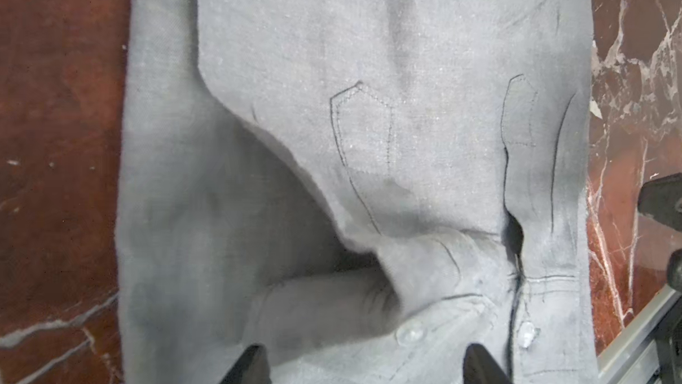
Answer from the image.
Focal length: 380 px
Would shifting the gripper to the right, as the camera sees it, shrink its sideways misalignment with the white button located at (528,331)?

yes

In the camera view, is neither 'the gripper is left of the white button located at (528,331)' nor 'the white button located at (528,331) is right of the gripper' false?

yes

